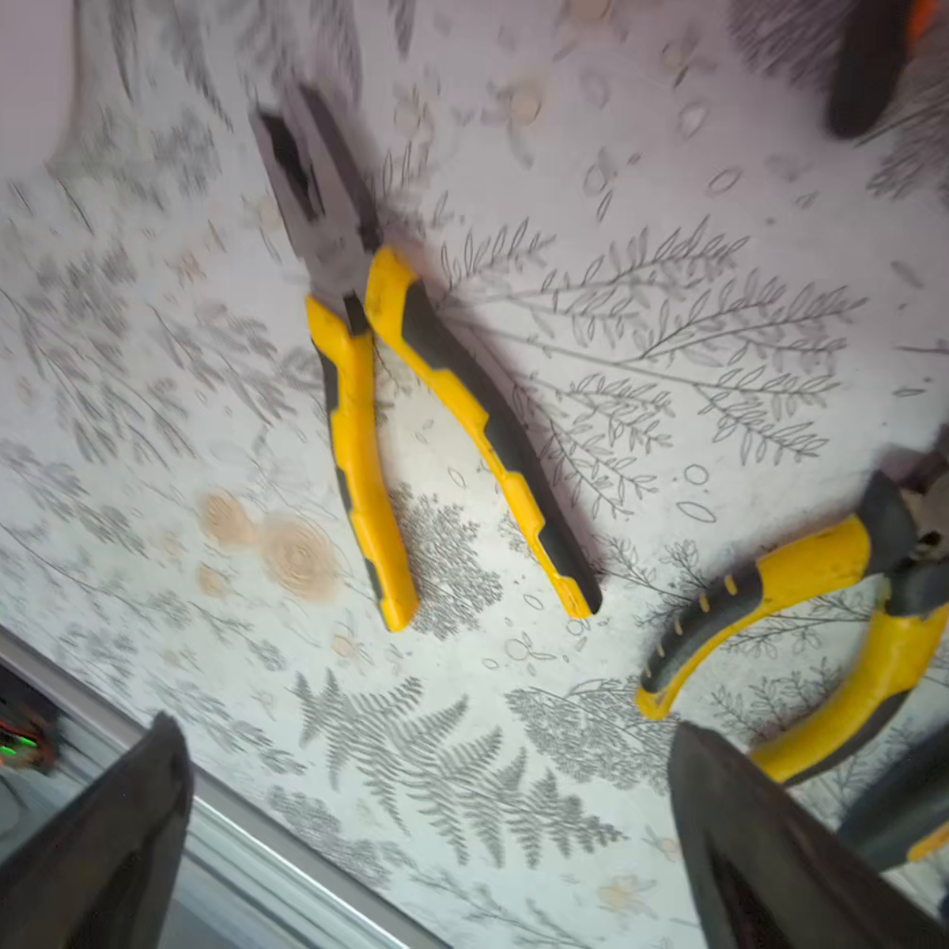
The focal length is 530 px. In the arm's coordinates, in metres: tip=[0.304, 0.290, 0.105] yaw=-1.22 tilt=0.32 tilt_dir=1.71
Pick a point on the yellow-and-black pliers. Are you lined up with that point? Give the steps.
Yellow-and-black pliers: pixel (922, 528)
Spot straight below the gripper: (510, 526)
Error right in the image ≈ 0.103 m
Error up in the image ≈ 0.019 m
Image right, in the arm's axes = (cos(yaw), sin(yaw)) = (cos(-1.22), sin(-1.22)) = (0.344, -0.939)
Image up, in the arm's axes = (-sin(yaw), cos(yaw)) = (0.939, 0.344)
Move = error right × image right + error up × image up = 0.103 × (0.344, -0.939) + 0.019 × (0.939, 0.344) = (0.053, -0.090) m
New position = tip + move = (0.304, 0.290) + (0.053, -0.090) = (0.357, 0.200) m
Length of the move = √(0.053² + (-0.090)²) = 0.104 m
Lined up (within 0.02 m)? 0.104 ≥ 0.02, so no
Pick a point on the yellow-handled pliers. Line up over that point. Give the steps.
Yellow-handled pliers: pixel (368, 294)
Spot straight below the gripper: (510, 526)
Error right in the image ≈ -0.048 m
Error up in the image ≈ 0.066 m
Image right, in the arm's axes = (cos(yaw), sin(yaw)) = (cos(-1.22), sin(-1.22)) = (0.344, -0.939)
Image up, in the arm's axes = (-sin(yaw), cos(yaw)) = (0.939, 0.344)
Move = error right × image right + error up × image up = -0.048 × (0.344, -0.939) + 0.066 × (0.939, 0.344) = (0.045, 0.068) m
New position = tip + move = (0.304, 0.290) + (0.045, 0.068) = (0.349, 0.358) m
Length of the move = √(0.045² + 0.068²) = 0.082 m
Lined up already (within 0.02 m)? 0.082 ≥ 0.02, so no
